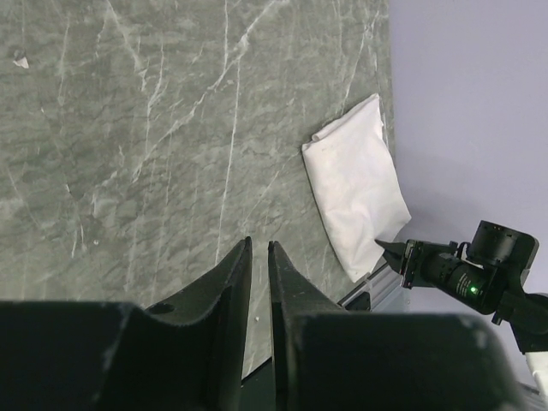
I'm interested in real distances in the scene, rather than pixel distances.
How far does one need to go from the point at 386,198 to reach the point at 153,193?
0.436 metres

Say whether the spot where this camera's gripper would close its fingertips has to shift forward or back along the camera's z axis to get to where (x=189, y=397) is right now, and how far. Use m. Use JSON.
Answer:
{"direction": "back", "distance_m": 0.088}

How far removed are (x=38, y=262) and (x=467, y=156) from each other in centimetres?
67.6

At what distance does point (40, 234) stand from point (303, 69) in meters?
0.383

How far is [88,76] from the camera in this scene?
29.3 cm

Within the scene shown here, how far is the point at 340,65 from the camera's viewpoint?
21.22 inches

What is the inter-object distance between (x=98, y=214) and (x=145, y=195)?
0.049 m

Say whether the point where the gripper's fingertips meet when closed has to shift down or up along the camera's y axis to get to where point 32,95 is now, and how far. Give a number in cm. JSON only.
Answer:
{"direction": "up", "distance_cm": 10.8}

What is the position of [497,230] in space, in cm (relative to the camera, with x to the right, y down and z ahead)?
(29.8, 3.1, 43.9)

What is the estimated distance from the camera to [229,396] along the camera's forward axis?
92 millimetres

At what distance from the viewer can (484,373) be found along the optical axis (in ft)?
0.098

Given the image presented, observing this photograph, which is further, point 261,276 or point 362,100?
point 362,100

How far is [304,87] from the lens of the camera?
19.10 inches

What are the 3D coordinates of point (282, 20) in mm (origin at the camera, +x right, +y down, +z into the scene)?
(14, -249, 444)

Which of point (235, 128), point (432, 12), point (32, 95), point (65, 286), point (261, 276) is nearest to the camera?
point (32, 95)

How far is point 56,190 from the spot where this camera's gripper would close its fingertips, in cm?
22.8

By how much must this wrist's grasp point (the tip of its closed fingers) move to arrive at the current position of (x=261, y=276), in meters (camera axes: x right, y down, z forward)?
(-0.010, 0.078, 0.317)

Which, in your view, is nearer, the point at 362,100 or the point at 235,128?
the point at 235,128

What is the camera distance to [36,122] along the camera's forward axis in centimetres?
27.1

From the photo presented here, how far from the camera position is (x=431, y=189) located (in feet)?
2.275

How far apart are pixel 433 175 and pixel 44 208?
0.660 metres

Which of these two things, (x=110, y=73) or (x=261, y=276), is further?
(x=261, y=276)

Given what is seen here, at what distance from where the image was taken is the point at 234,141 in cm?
41.0

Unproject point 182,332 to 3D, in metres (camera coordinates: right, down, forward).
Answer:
(-0.012, 0.017, 0.046)

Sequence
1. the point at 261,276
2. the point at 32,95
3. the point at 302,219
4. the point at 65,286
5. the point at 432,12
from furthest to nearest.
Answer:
the point at 432,12, the point at 302,219, the point at 261,276, the point at 65,286, the point at 32,95

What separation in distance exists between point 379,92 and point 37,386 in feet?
2.239

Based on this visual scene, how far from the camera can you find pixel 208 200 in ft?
1.291
